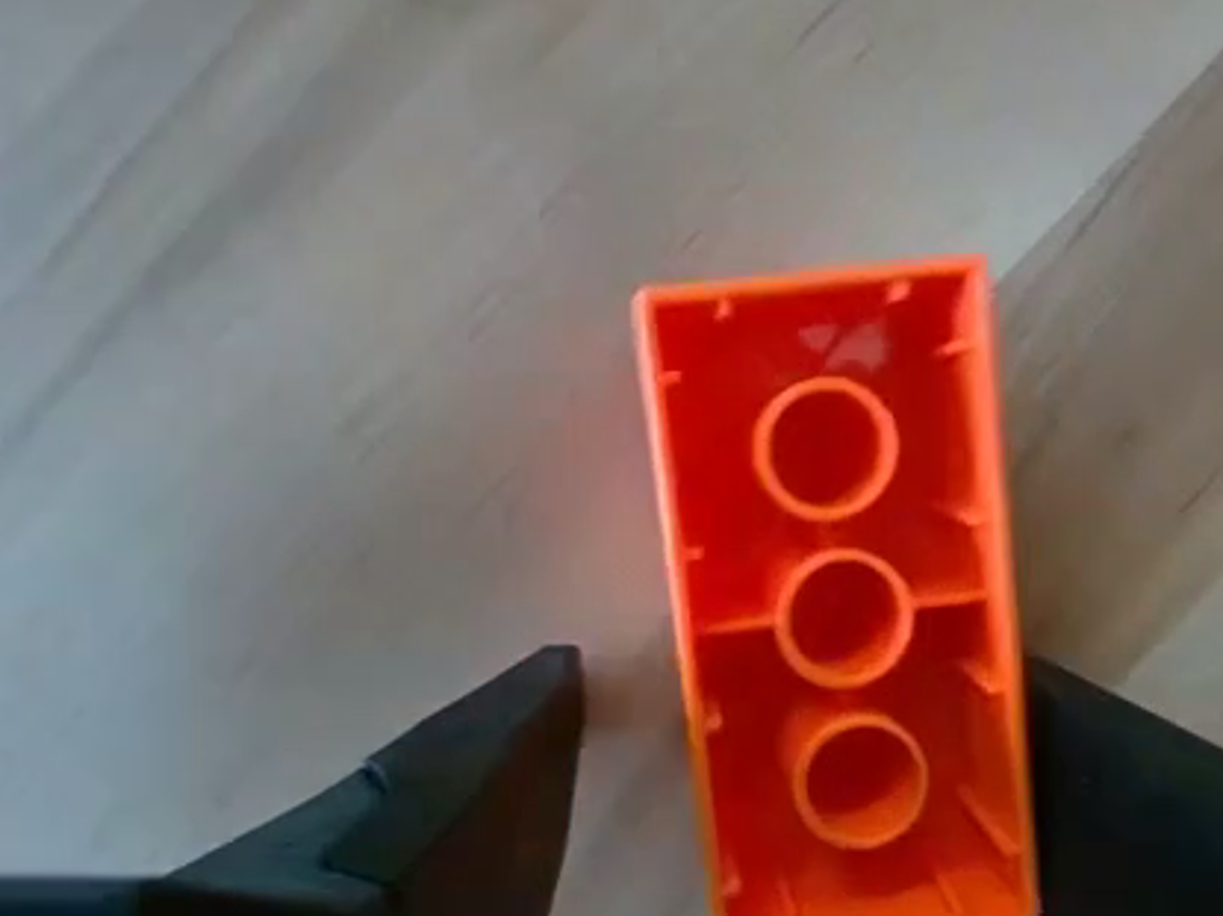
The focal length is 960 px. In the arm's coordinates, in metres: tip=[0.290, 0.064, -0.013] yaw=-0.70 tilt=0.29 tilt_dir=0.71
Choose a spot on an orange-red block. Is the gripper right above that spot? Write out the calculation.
Orange-red block: at (850, 608)
Going straight down, the gripper lands at: (800, 699)
Gap right in the picture: about 0.002 m
Gap up in the picture: about 0.013 m
Picture right, in the arm's axes = (cos(yaw), sin(yaw)) = (cos(-0.70), sin(-0.70)) = (0.765, -0.644)
Picture up, in the arm's axes = (-sin(yaw), cos(yaw)) = (0.644, 0.765)
Move = gap right * picture right + gap up * picture up = 0.002 * (0.765, -0.644) + 0.013 * (0.644, 0.765) = (0.010, 0.009) m
Goal = tip + move = (0.290, 0.064) + (0.010, 0.009) = (0.300, 0.073) m
Distance to move = sqrt(0.010^2 + 0.009^2) = 0.013 m
Lined up (within 0.02 m)? 0.013 < 0.02, so yes
